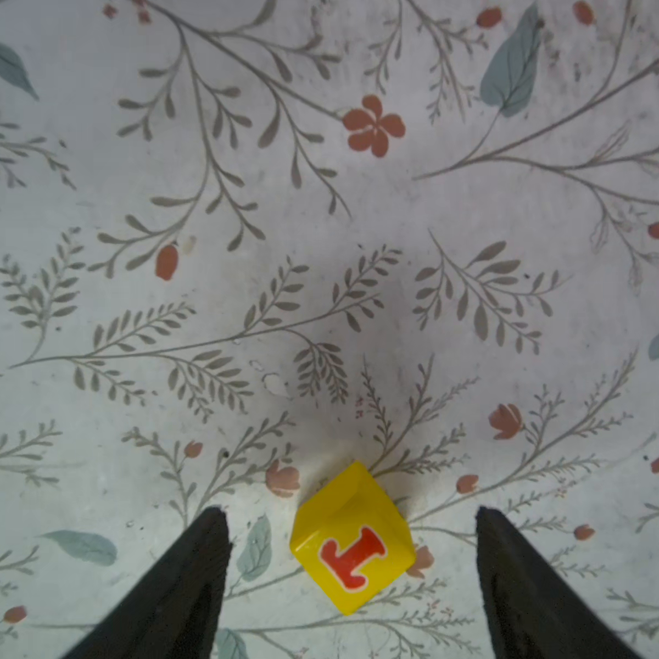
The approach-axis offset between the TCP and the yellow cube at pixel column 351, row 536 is 0.012 m.
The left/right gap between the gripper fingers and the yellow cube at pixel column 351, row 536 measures 0.001 m left.
